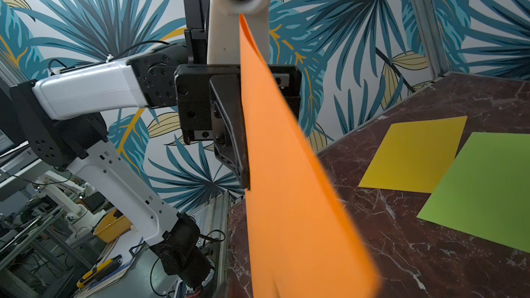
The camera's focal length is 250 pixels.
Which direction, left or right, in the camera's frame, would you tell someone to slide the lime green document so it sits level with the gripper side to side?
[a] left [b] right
[a] left
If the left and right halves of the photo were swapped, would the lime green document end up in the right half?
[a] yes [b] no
[b] no
